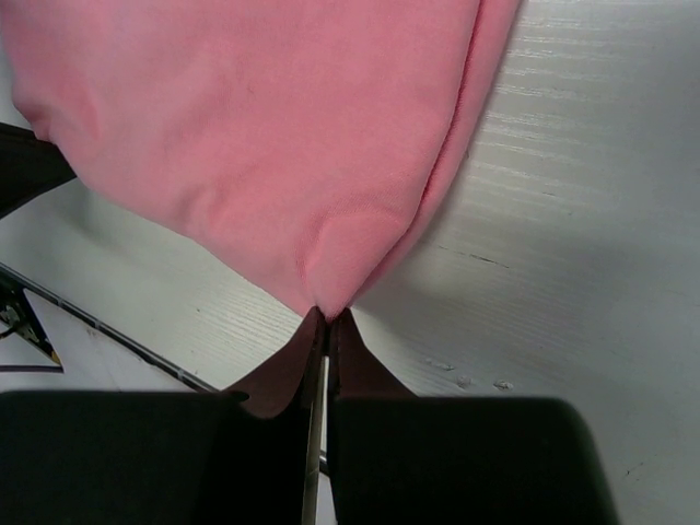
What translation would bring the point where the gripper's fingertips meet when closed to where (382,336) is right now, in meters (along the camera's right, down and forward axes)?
(0.019, 0.011, 0.027)

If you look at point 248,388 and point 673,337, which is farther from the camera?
point 673,337

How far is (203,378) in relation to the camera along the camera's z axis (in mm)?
287

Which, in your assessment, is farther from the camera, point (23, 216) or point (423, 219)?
point (23, 216)

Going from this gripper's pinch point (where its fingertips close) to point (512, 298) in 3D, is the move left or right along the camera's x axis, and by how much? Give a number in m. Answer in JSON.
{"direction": "right", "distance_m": 0.058}

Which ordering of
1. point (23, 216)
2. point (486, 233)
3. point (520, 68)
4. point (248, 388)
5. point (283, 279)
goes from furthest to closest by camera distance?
point (23, 216), point (283, 279), point (486, 233), point (520, 68), point (248, 388)

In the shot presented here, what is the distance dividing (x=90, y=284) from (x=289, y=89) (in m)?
0.255

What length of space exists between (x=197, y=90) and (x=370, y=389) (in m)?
0.130

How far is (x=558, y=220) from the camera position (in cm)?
11.8

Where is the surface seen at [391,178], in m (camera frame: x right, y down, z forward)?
(0.012, -0.027, 0.129)

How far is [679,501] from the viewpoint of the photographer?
0.141 m

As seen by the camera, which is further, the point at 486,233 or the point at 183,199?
the point at 183,199

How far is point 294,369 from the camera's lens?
8.9cm

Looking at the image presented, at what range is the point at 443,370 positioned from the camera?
16.8cm

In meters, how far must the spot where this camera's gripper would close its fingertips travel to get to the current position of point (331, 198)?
0.041

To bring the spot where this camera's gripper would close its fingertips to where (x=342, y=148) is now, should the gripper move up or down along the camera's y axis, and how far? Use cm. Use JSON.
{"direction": "up", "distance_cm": 5.5}

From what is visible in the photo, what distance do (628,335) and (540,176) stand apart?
54 mm

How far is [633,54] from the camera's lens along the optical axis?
3.64 inches

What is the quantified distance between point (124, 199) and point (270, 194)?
0.096 metres

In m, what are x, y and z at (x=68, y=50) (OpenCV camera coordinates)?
(-0.125, -0.096, 0.187)

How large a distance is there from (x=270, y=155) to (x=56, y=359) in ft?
1.402

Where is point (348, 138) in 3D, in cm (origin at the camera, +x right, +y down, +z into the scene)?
(-0.1, -4.0, 13.2)

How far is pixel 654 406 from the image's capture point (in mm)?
129

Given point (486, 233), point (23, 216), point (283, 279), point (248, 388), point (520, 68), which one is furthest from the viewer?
point (23, 216)

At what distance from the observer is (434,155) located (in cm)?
12.2

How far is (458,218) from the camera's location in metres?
0.133

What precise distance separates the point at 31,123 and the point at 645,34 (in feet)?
0.870
